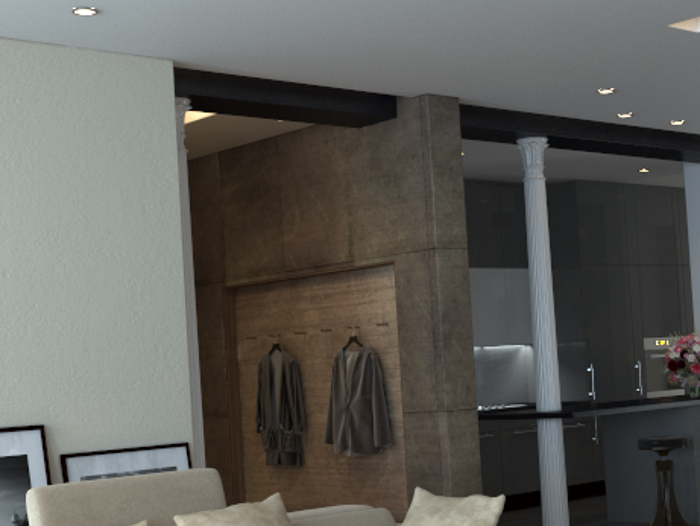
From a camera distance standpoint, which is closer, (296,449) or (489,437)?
(296,449)

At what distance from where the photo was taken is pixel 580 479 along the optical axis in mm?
12227

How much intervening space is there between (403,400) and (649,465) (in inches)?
103

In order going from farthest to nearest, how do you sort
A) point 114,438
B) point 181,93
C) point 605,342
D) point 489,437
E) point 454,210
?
1. point 605,342
2. point 489,437
3. point 454,210
4. point 181,93
5. point 114,438

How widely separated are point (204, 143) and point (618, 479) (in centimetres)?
407

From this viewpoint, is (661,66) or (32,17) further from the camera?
(661,66)

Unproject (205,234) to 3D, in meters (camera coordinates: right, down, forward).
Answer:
(-1.07, -0.21, 10.38)

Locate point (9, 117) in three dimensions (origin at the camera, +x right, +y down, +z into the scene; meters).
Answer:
(-1.61, -0.69, 6.72)

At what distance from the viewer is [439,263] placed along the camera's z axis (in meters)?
8.34

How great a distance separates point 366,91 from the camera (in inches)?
335

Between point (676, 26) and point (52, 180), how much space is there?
10.7 feet

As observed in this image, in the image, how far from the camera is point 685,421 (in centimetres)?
988

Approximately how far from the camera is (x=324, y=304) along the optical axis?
9392 mm

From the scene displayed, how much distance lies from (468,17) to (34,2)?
2012 mm

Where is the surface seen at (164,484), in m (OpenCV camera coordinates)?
(-0.72, 0.86, 5.35)

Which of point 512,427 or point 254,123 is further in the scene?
point 512,427

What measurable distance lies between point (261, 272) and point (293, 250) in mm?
416

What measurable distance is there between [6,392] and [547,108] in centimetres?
420

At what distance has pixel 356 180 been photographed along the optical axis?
8960 millimetres

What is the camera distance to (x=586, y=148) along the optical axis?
1016 centimetres

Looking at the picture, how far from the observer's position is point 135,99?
23.5 feet

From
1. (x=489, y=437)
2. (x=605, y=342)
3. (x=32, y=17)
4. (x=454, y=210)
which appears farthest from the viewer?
(x=605, y=342)

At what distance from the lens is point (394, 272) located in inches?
347
